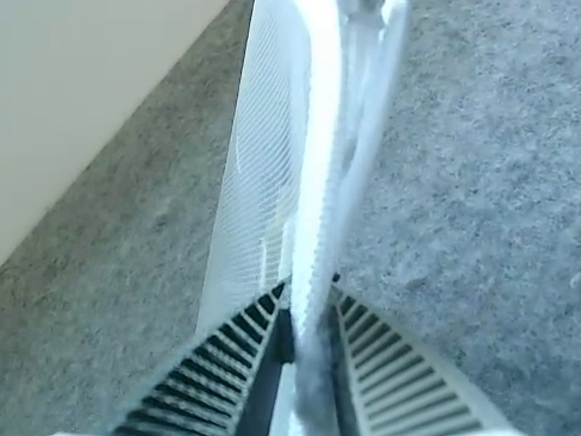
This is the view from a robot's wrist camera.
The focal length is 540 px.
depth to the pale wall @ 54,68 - 16.8 inches
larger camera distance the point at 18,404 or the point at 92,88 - The point at 92,88
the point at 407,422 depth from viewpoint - 3.3 inches
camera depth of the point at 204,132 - 15.9 inches
